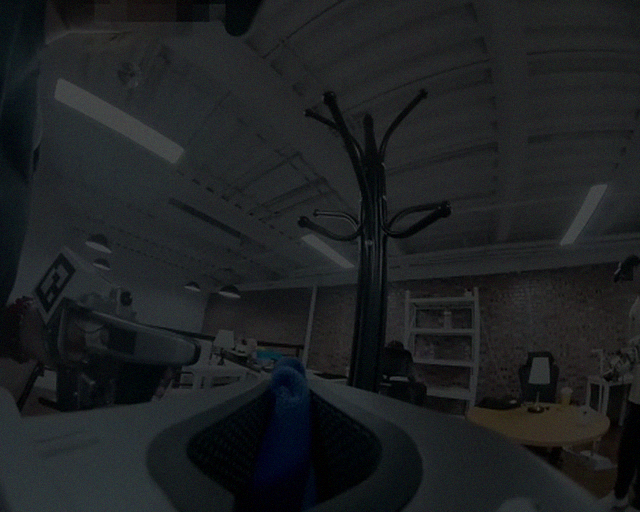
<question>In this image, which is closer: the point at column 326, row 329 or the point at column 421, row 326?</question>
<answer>the point at column 421, row 326</answer>
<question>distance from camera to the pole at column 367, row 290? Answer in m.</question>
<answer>0.35 meters</answer>
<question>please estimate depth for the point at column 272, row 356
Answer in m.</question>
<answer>2.51 meters</answer>
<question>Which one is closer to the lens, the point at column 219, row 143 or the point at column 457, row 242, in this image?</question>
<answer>the point at column 219, row 143</answer>
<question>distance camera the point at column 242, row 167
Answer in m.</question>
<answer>2.35 meters</answer>
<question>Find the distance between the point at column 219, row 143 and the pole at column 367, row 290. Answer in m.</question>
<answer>2.39 meters</answer>
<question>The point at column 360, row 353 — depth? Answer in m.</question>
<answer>0.32 meters</answer>
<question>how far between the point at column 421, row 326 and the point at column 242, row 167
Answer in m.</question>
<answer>3.52 meters</answer>
